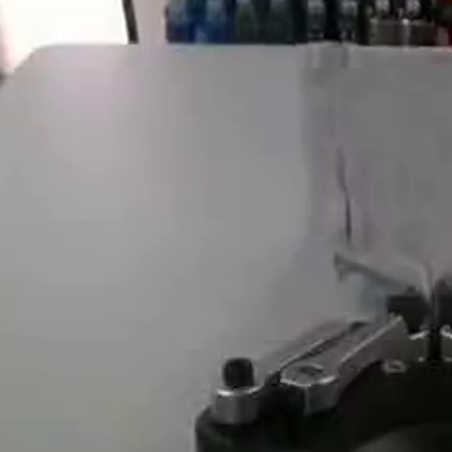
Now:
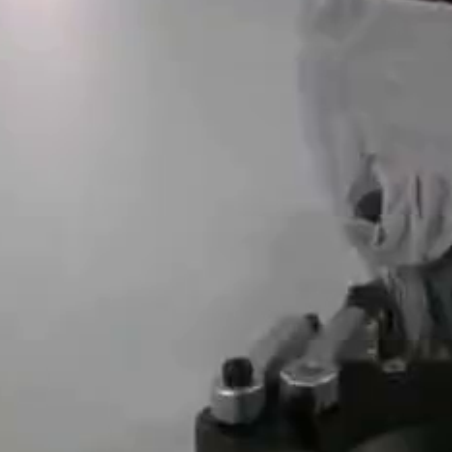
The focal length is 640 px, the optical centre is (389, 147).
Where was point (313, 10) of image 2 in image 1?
[309, 69]
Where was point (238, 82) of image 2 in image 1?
[260, 128]
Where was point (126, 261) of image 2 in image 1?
[199, 246]
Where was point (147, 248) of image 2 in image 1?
[210, 238]
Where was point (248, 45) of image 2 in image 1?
[265, 100]
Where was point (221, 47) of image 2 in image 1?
[246, 104]
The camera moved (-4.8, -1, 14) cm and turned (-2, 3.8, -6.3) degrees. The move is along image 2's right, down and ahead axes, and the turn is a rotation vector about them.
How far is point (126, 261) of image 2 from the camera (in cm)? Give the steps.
Match in image 1: (199, 246)
Lens distortion: small
Corrected for the turn = (199, 246) rotated by (2, -3.8, 6.3) degrees = (144, 201)
Shift in y = 201 - 261 = -60 px
Pixels from centre = 201 - 147 = 54 px
Depth = (focal length * move down - pixels from centre * move ahead) / shift = (640 * (-1) - 54 * 14) / (-60) = (-640 - 756) / (-60) = -1396 / (-60) = 23.3 cm
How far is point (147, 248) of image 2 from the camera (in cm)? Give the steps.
Match in image 1: (210, 238)
Lens distortion: small
Corrected for the turn = (210, 238) rotated by (2, -3.8, 6.3) degrees = (156, 194)
Shift in y = 194 - 248 = -54 px
Pixels from centre = 194 - 147 = 47 px
Depth = (focal length * move down - pixels from centre * move ahead) / shift = (640 * (-1) - 47 * 14) / (-54) = (-640 - 658) / (-54) = -1298 / (-54) = 24.0 cm
